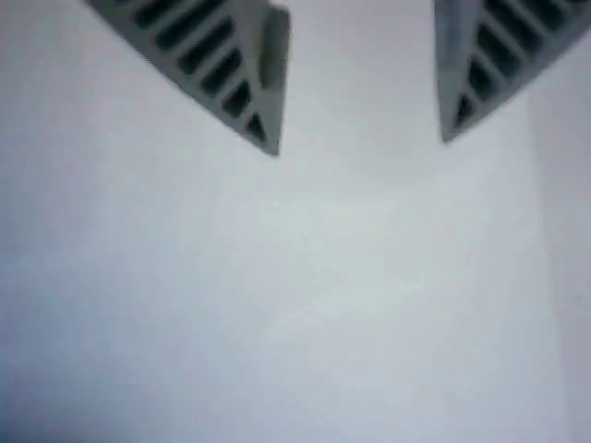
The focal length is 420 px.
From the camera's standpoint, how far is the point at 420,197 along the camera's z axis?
17.9cm

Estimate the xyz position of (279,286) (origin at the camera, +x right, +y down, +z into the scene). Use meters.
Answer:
(-0.007, 0.028, 0.177)

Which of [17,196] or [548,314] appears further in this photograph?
[17,196]

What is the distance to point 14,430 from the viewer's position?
0.175 m

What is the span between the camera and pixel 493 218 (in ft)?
0.562

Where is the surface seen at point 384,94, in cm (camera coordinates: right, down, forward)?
(4.3, -6.1, 20.0)

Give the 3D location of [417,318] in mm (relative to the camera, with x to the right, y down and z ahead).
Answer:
(48, 38, 163)

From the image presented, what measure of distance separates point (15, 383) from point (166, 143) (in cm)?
12.8

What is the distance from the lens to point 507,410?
0.148 m

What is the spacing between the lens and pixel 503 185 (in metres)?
0.175

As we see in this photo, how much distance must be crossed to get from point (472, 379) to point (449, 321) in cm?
2.2

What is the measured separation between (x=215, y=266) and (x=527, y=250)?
129 mm

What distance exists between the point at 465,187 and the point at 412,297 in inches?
2.08

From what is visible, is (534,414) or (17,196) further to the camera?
(17,196)

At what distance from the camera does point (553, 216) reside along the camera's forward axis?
6.59 inches

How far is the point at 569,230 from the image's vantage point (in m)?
0.165

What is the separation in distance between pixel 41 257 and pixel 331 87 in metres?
0.163

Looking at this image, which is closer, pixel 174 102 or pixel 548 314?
pixel 548 314

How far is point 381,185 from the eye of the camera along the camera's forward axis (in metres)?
0.184

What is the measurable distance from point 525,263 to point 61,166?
8.73 inches

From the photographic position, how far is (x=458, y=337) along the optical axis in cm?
15.9
